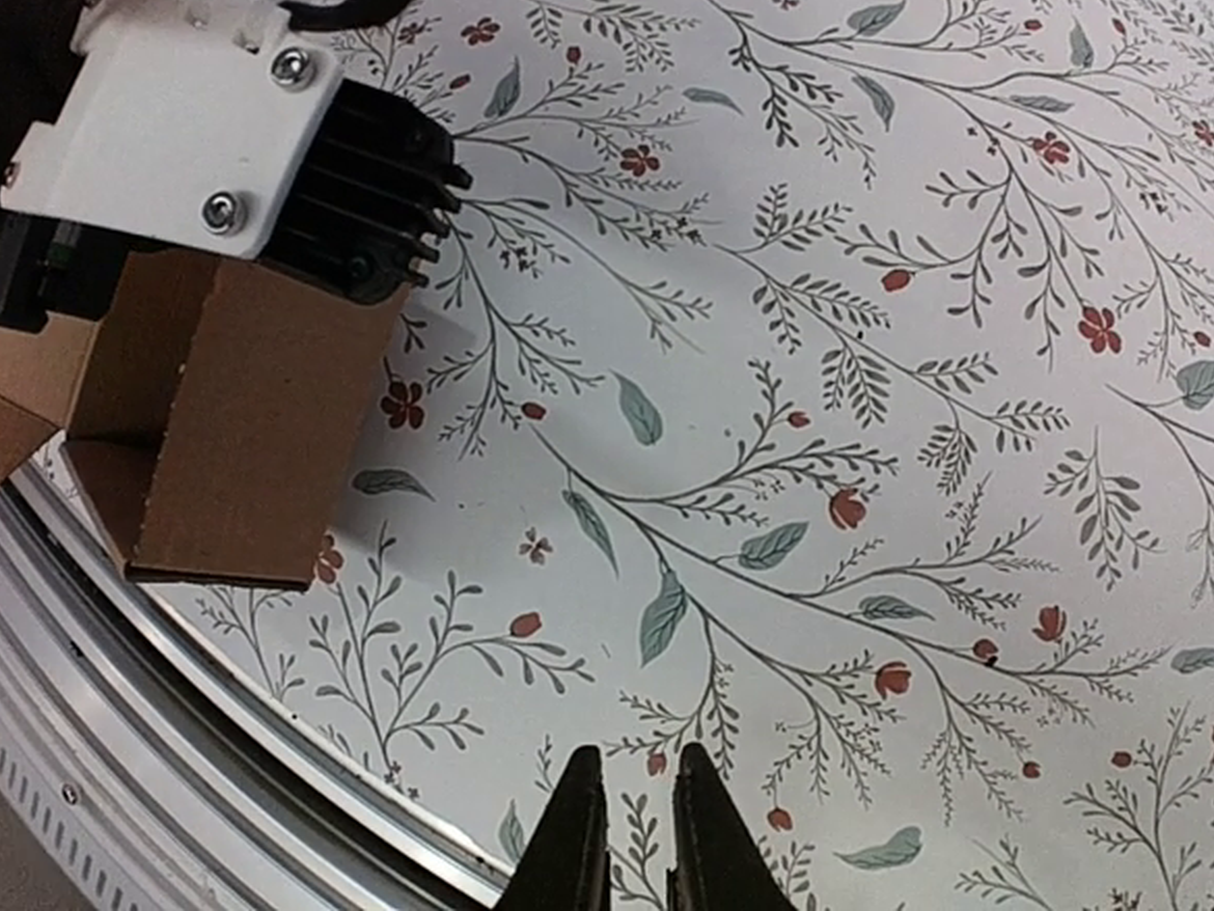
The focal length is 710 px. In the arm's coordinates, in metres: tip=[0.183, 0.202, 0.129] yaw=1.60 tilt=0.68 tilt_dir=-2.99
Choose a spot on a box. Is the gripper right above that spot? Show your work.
Box: pixel (206, 407)
Where the gripper would land: (672, 671)
Error right in the image ~ -0.111 m
Error up in the image ~ 0.069 m
Image right, in the arm's axes = (cos(yaw), sin(yaw)) = (cos(1.60), sin(1.60)) = (-0.029, 1.000)
Image up, in the arm's axes = (-sin(yaw), cos(yaw)) = (-1.000, -0.029)
Move = error right * image right + error up * image up = -0.111 * (-0.029, 1.000) + 0.069 * (-1.000, -0.029) = (-0.066, -0.113) m
Target = tip + move = (0.183, 0.202) + (-0.066, -0.113) = (0.117, 0.089) m
Length of the move = sqrt((-0.066)**2 + (-0.113)**2) = 0.131 m
Lined up (within 0.02 m)? 0.131 >= 0.02, so no
